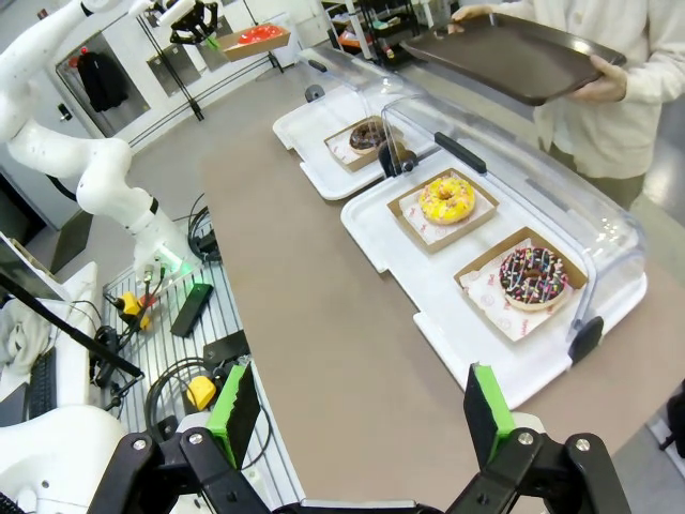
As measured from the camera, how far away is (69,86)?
295.9 cm

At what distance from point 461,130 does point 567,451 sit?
1.483 ft

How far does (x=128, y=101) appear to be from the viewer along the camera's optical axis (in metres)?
3.51

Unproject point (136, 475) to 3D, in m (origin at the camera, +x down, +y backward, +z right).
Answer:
(0.053, -0.079, -0.052)

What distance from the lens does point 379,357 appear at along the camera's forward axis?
1.728ft

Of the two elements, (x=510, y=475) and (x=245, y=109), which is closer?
(x=510, y=475)

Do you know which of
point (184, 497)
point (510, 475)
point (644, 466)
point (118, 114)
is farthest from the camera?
point (118, 114)

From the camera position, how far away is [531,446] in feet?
0.28

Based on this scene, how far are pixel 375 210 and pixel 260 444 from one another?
478 mm

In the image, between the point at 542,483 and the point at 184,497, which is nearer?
the point at 542,483

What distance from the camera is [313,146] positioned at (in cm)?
91.3

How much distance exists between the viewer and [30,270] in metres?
0.76

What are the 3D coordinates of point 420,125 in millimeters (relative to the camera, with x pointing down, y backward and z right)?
(-192, -502, 105)

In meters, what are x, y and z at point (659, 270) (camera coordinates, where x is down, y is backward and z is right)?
(0.006, -0.436, 0.467)

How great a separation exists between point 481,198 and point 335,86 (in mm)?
691

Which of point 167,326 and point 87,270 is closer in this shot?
point 167,326

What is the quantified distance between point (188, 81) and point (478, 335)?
428.5cm

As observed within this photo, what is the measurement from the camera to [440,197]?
0.63m

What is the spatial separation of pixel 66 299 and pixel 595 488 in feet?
3.77

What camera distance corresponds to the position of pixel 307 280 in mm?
660

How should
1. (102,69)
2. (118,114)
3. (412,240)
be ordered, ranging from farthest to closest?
(118,114)
(102,69)
(412,240)

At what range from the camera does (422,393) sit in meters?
0.47

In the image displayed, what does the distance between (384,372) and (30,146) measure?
899 mm
